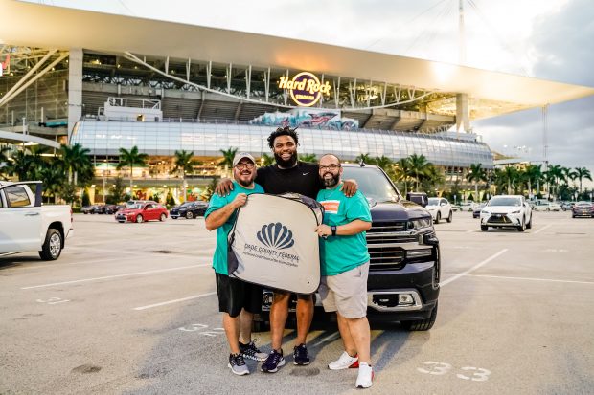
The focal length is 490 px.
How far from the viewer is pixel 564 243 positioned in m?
17.5

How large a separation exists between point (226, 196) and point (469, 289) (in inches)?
226

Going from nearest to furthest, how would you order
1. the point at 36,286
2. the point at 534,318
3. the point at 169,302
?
the point at 534,318 → the point at 169,302 → the point at 36,286

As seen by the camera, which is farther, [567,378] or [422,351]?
[422,351]

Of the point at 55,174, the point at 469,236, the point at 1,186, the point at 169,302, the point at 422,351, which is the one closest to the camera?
the point at 422,351

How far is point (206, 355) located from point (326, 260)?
5.35 feet

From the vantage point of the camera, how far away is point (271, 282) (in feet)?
14.0

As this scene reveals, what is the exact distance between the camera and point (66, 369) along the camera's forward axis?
14.5 ft

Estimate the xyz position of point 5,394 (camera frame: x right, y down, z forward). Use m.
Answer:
(-2.25, 1.52, 3.80)

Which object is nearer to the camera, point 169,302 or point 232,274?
point 232,274

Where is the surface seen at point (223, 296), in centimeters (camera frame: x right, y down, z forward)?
(-66, 89, 442)

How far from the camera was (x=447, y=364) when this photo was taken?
179 inches

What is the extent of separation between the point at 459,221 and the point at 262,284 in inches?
1370

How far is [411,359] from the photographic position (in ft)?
15.4

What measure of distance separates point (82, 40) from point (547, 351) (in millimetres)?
87842

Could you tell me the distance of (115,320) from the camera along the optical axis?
632cm

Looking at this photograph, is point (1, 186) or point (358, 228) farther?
point (1, 186)

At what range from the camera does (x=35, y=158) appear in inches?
2657

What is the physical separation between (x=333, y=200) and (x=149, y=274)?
7.40 metres

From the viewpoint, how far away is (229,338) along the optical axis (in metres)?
4.40

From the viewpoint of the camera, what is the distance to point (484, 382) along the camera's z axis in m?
4.07

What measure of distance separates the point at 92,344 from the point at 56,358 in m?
0.49

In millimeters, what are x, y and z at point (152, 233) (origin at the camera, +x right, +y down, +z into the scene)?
(-6990, 1765, 23922)
